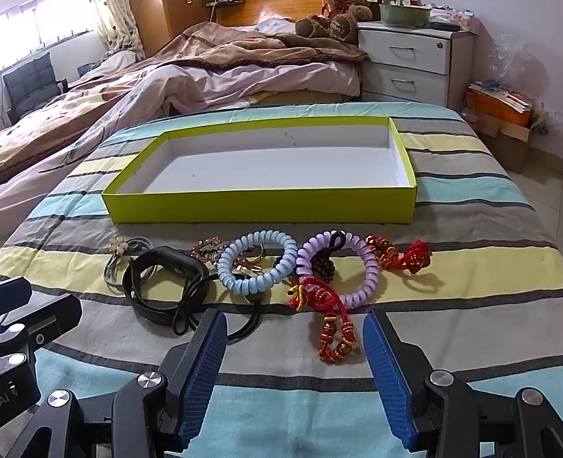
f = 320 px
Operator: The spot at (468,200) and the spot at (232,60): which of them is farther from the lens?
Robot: the spot at (232,60)
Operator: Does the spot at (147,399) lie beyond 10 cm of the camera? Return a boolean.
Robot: false
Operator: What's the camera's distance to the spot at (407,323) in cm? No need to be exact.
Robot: 17 cm
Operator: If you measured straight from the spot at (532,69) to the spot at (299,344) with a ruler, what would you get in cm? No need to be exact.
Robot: 161 cm
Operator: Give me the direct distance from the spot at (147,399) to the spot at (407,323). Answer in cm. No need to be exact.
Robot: 15 cm
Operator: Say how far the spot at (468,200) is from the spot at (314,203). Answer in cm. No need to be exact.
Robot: 14 cm
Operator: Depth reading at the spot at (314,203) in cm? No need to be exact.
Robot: 24 cm
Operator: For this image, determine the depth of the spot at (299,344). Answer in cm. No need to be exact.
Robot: 17 cm
